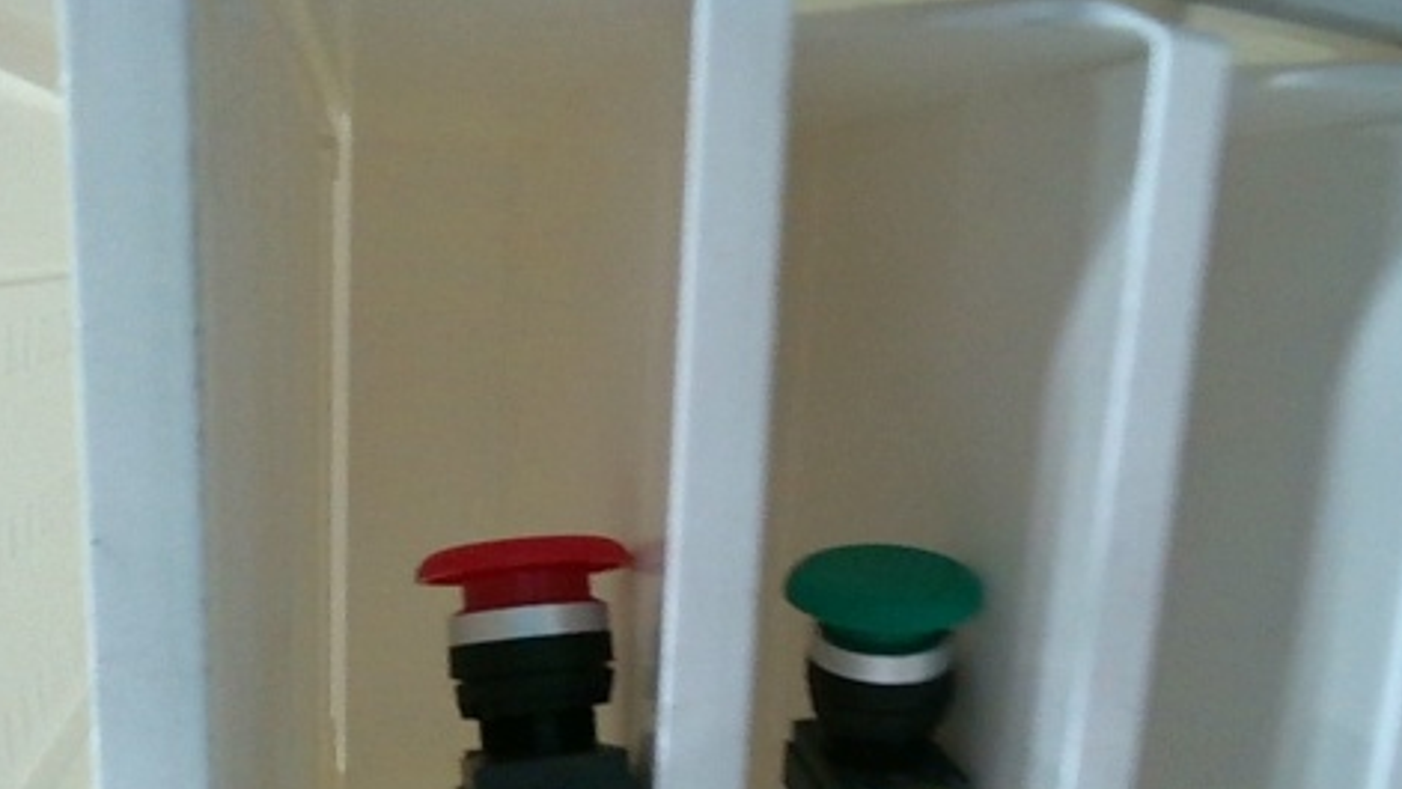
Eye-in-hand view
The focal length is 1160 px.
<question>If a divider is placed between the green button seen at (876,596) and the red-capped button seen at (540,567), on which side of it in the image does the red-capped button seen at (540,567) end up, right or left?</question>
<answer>left</answer>
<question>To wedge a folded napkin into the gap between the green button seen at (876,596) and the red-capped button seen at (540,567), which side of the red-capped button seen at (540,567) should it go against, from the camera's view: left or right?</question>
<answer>right</answer>
